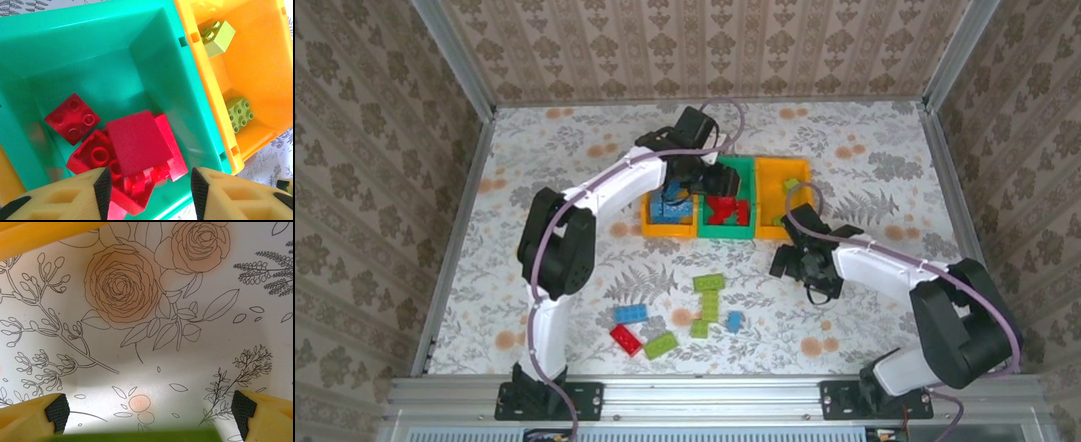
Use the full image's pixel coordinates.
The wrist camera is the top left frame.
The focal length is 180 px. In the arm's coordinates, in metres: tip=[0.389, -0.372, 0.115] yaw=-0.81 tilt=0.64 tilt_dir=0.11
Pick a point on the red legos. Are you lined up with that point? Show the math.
Red legos: at (133, 151)
Spot straight below the gripper: (139, 167)
Offset right in the picture: about -0.002 m
Offset up in the picture: about 0.009 m
Picture right, in the arm's axes = (cos(yaw), sin(yaw)) = (cos(-0.81), sin(-0.81)) = (0.689, -0.724)
Picture up, in the arm's axes = (-sin(yaw), cos(yaw)) = (0.724, 0.689)
Move = offset right * picture right + offset up * picture up = -0.002 * (0.689, -0.724) + 0.009 * (0.724, 0.689) = (0.005, 0.008) m
New position = tip + move = (0.389, -0.372) + (0.005, 0.008) = (0.394, -0.364) m
Length of the move = sqrt(0.005^2 + 0.008^2) = 0.009 m
Lined up (within 0.02 m)? 0.009 < 0.02, so yes
